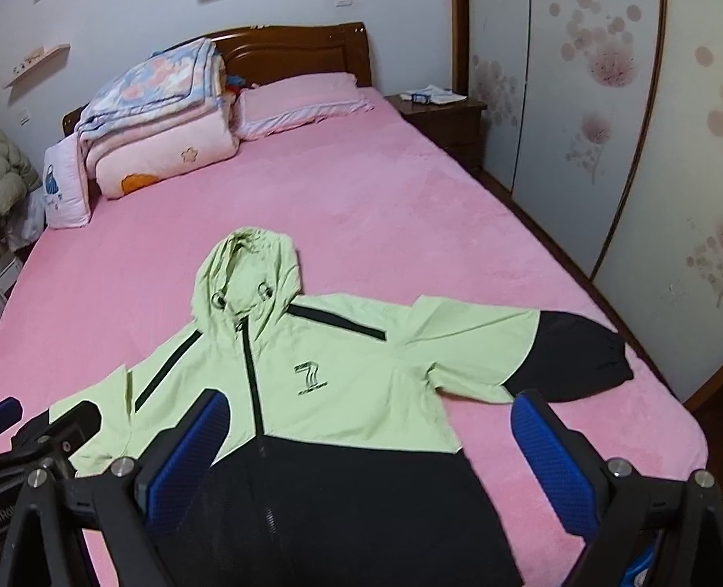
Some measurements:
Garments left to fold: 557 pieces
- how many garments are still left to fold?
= There are 557 pieces left to fold.
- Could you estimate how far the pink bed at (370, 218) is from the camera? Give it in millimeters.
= 835
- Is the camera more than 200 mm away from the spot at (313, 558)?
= yes
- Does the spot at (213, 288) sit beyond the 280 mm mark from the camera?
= yes
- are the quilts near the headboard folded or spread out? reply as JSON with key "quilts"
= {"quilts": "folded"}
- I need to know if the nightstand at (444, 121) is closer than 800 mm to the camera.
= no
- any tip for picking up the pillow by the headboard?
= Grip gently by one edge
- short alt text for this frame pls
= Gripper above a jacket on a bed
